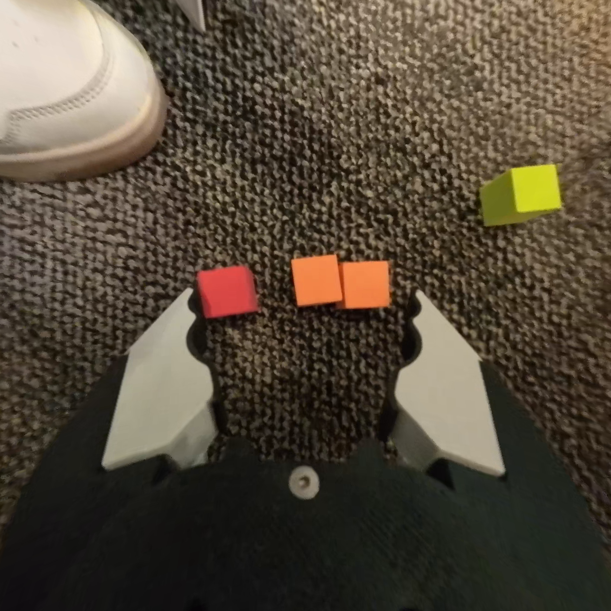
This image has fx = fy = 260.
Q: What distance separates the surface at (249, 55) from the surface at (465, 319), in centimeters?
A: 22.3 cm
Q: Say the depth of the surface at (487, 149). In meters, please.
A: 0.171 m
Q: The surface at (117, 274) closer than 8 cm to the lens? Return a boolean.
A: false
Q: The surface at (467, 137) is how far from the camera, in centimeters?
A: 17.1 cm
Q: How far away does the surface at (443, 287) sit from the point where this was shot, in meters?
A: 0.169 m
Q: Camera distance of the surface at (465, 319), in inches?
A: 6.7 in
